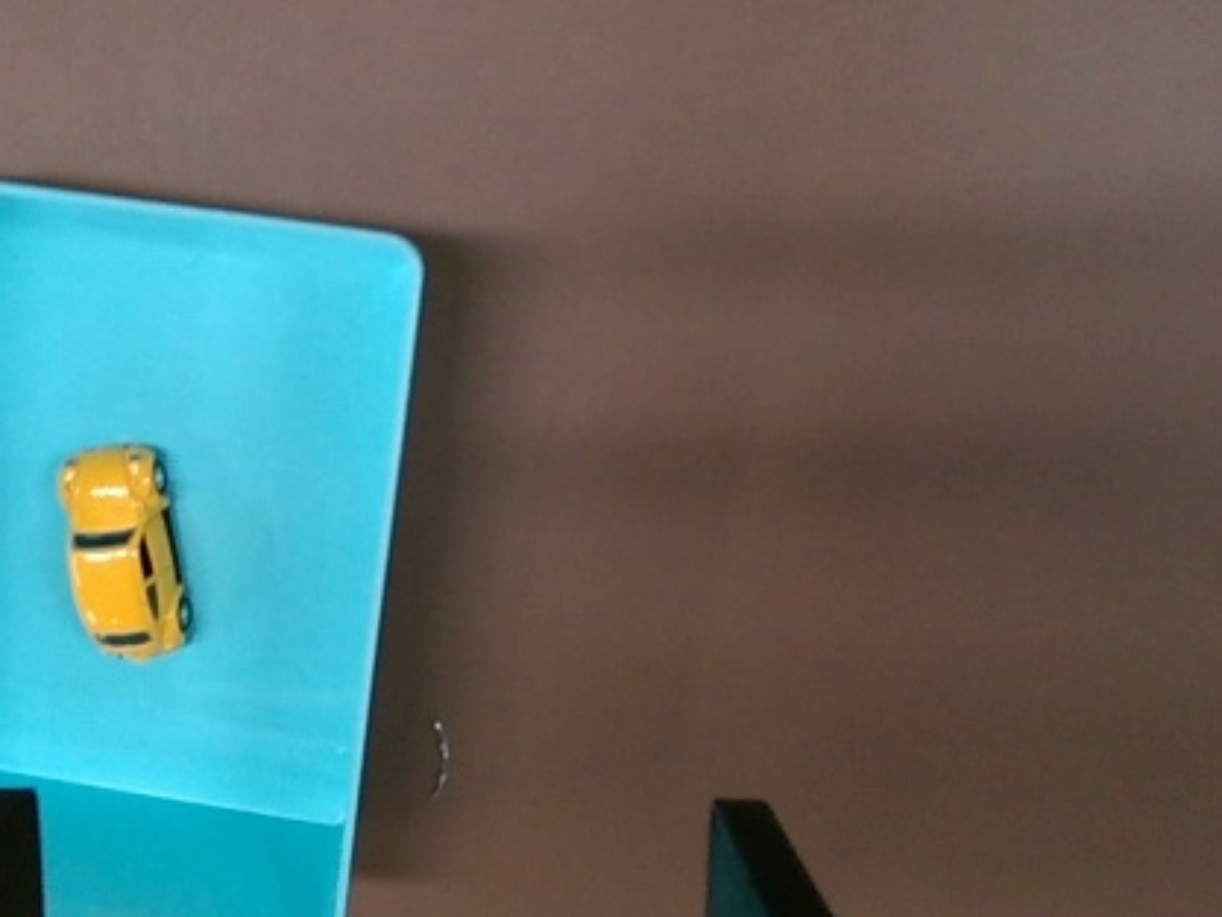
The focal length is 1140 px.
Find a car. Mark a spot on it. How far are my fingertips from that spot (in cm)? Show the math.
Where the fingertips would meet: pixel (377, 863), depth ≈ 16.4 cm
Car: pixel (127, 552), depth ≈ 51.7 cm
Ahead = object depth − fingertip depth = 51.7 − 16.4 = 35.3 cm
Right of the fingertips ≈ -13.6 cm
Down from the fingertips ≈ -0.9 cm
Total distance = √(ahead² + right² + down²) = √(35.3² + (-13.6)² + (-0.9)²) = 37.8 cm
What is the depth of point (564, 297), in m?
0.514
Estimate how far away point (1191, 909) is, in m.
0.559
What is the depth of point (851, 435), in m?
0.519
